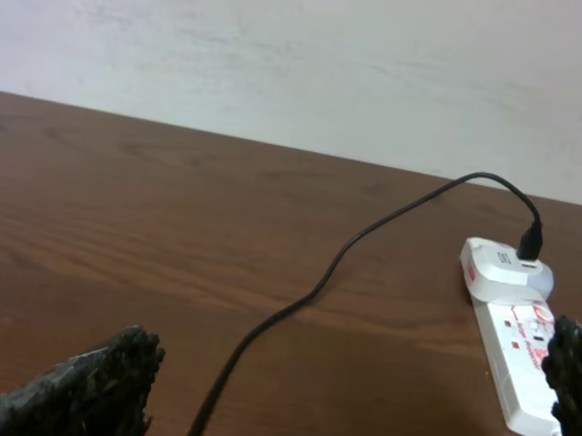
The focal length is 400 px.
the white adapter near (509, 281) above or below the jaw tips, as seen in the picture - Above.
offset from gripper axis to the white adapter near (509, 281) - Right 13.8 cm / down 11.4 cm.
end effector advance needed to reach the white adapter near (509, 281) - 20.5 cm.
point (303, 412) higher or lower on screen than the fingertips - Lower.
